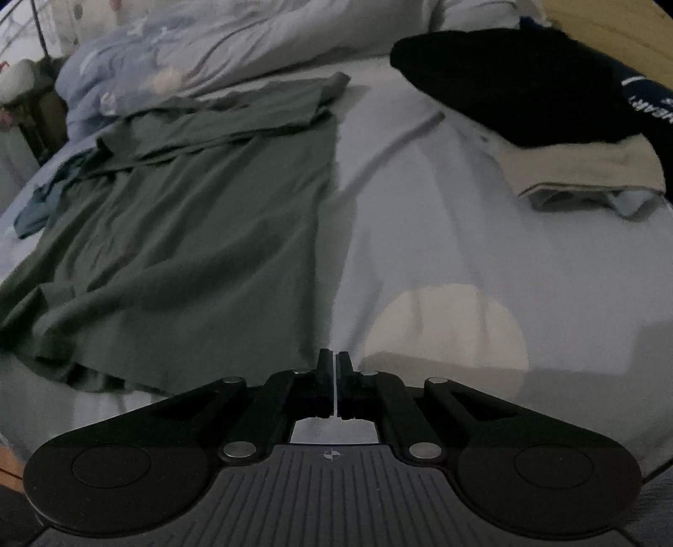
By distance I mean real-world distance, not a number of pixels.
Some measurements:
The distance from the point at x=74, y=290 to the point at x=303, y=122 is 32.9 cm.
The distance from the camera to the point at x=303, y=122 comes out to 36.8 cm.
Straight-line distance, the point at x=427, y=60 to the point at x=341, y=42: 43.3 cm.
